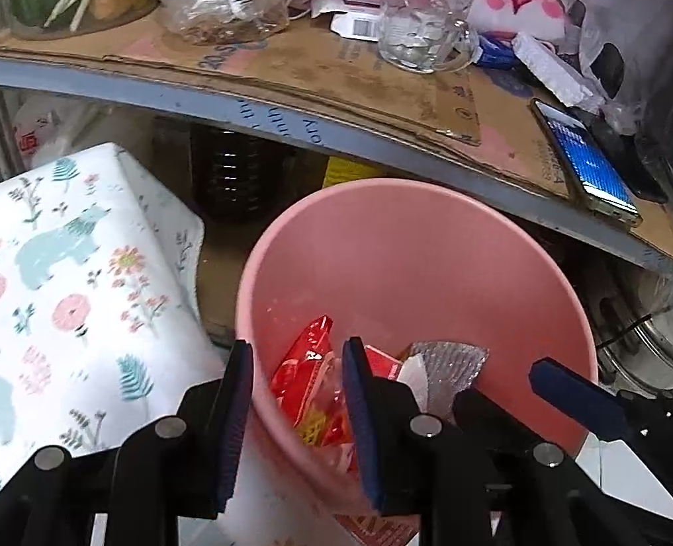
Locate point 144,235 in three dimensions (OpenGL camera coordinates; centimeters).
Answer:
(-11.1, 2.1, -21.7)

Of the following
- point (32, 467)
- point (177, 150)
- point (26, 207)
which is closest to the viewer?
point (32, 467)

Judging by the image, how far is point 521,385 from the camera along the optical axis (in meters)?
0.28

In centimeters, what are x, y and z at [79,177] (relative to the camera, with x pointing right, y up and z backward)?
(-16.7, 6.1, -22.3)

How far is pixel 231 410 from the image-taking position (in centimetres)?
9.0

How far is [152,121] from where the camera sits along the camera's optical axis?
1.752 ft

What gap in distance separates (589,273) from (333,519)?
545 millimetres

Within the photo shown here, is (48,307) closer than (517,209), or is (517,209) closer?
(48,307)

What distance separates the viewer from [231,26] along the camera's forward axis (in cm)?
29.2

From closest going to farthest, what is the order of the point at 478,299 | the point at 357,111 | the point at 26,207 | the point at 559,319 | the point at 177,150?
the point at 26,207 → the point at 559,319 → the point at 357,111 → the point at 478,299 → the point at 177,150

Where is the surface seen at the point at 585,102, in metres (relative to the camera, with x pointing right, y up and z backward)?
(0.305, 0.198, -0.392)

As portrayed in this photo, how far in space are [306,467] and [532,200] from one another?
0.27m

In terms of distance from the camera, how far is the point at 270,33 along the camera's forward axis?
32.7 centimetres

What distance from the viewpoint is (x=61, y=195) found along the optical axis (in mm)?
214

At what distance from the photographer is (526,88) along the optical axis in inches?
16.01

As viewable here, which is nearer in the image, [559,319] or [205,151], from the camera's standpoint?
[559,319]

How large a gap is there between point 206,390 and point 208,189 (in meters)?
0.62

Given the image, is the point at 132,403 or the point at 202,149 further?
the point at 202,149

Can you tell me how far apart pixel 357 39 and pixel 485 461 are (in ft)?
1.30

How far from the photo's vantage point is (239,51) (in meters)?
0.30

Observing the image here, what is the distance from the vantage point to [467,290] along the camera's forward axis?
0.32 metres

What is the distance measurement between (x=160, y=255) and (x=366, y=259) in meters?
0.16

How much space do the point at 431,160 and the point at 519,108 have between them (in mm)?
149
